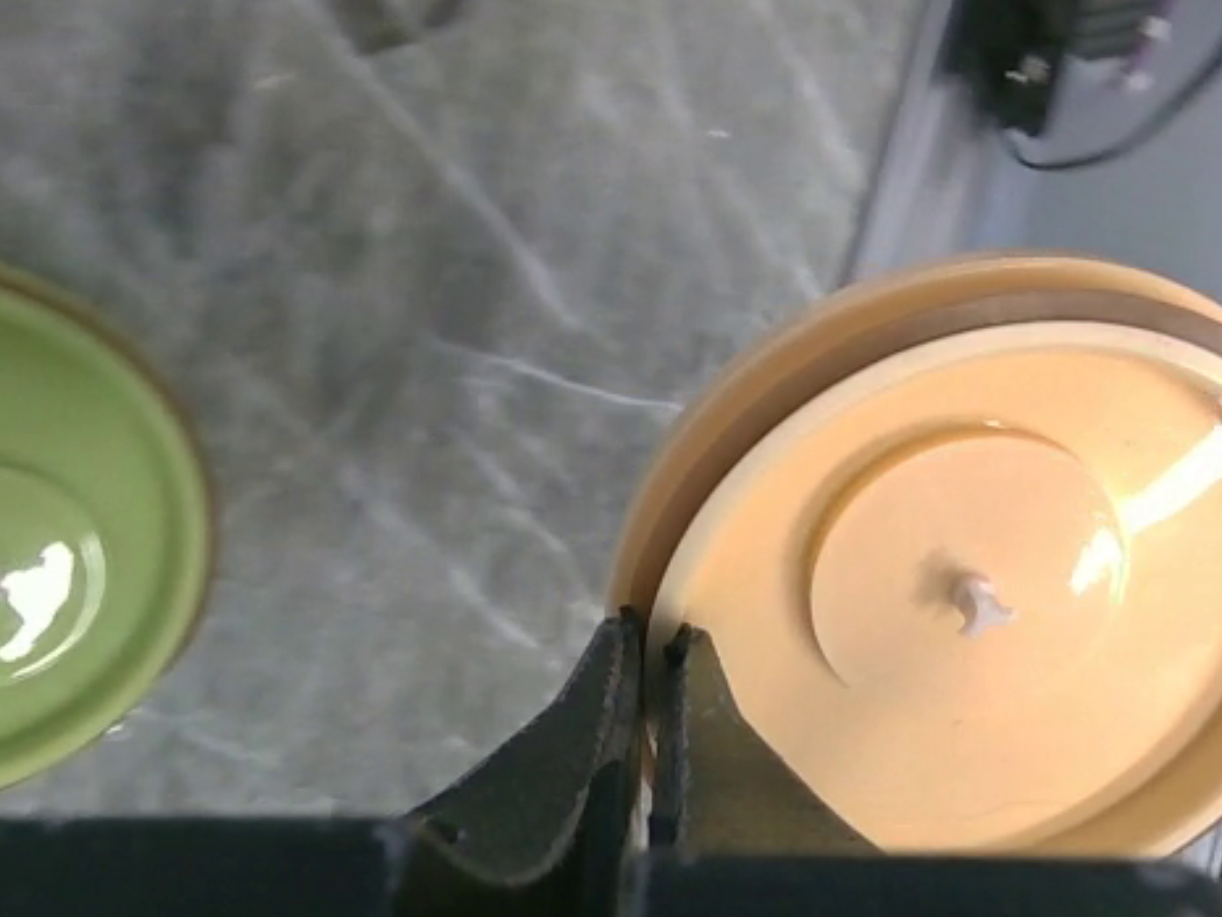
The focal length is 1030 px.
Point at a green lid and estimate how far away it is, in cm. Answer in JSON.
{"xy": [40, 534], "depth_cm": 21.1}
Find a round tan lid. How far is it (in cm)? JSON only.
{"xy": [1020, 571], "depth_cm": 14.6}
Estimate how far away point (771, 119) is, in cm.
34.8
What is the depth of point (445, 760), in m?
0.302
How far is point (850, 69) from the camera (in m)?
0.369
